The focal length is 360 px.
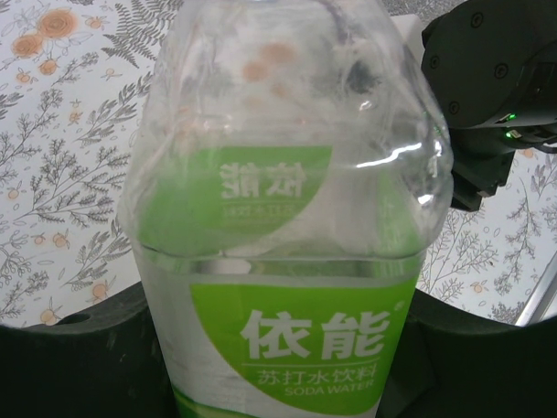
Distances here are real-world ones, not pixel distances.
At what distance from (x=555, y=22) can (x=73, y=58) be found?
1.399 ft

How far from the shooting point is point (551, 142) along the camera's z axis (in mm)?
229

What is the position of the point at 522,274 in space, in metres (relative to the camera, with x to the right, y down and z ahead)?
(0.245, 0.066, 0.361)

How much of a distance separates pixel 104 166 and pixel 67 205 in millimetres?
52

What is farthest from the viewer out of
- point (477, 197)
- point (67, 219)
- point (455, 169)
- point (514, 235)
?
point (514, 235)

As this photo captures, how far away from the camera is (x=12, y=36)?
38.8 centimetres

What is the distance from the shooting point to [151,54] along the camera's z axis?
0.40 metres

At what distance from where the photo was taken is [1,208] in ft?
1.10

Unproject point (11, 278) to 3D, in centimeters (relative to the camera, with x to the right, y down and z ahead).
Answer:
(-24.2, 6.3, 31.8)

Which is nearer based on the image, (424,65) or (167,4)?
(424,65)

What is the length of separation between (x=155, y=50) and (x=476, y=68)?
34.8 centimetres

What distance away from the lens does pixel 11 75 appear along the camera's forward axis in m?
0.38

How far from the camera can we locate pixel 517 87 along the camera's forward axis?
0.15m

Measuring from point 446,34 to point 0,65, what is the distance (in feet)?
1.44

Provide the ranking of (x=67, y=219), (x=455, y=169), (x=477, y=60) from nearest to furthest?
(x=477, y=60) → (x=455, y=169) → (x=67, y=219)

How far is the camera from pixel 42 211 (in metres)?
0.34

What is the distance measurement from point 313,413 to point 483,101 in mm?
149

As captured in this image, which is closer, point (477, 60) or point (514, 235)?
point (477, 60)

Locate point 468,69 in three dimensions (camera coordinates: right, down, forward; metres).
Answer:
(0.088, -0.064, 0.165)

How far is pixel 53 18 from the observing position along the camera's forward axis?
400 mm

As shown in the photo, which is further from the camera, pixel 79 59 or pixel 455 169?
pixel 79 59

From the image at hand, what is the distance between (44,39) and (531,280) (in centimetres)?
57.8

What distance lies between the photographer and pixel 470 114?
0.553 feet
